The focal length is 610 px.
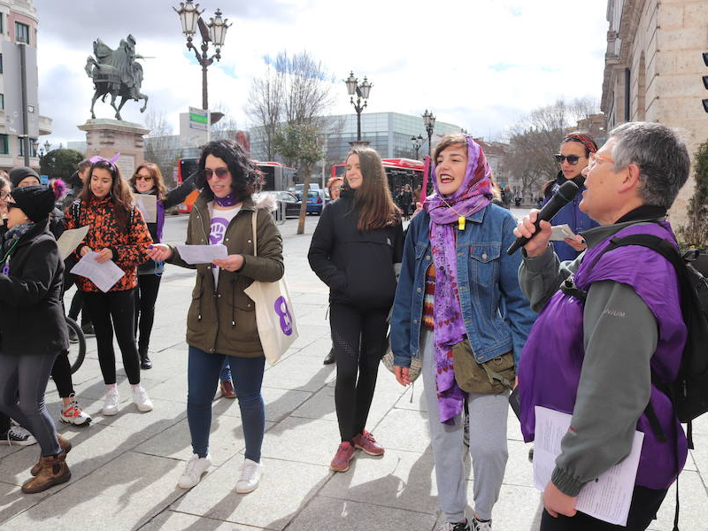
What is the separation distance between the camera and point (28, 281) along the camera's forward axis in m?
3.24

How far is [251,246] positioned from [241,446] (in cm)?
141

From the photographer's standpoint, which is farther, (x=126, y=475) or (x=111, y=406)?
(x=111, y=406)

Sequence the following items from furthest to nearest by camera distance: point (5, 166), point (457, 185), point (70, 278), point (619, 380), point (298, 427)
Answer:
1. point (5, 166)
2. point (70, 278)
3. point (298, 427)
4. point (457, 185)
5. point (619, 380)

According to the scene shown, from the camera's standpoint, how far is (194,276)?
38.4 ft

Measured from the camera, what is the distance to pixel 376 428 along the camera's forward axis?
4247 mm

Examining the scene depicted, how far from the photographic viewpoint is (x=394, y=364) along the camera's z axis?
3.02 meters

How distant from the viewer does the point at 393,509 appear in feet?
10.4

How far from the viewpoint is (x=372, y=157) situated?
12.6 ft

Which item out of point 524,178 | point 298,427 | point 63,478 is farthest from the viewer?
point 524,178

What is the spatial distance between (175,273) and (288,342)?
31.8 ft

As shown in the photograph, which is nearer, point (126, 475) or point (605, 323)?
point (605, 323)

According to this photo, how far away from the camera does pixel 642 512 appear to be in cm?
171

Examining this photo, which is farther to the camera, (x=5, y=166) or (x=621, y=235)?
(x=5, y=166)

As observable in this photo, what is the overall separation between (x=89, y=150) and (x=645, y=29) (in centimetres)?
1860

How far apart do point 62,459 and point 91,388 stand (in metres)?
1.78

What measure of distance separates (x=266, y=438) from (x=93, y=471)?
1086 millimetres

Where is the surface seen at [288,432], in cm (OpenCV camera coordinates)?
(-46, 115, 419)

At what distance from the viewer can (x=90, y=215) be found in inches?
180

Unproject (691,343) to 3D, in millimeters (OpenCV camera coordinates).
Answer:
(871, 202, 1588)

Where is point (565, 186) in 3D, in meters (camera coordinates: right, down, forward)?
(0.63, -0.23, 1.81)

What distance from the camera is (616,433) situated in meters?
1.53

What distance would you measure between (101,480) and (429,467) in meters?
1.91
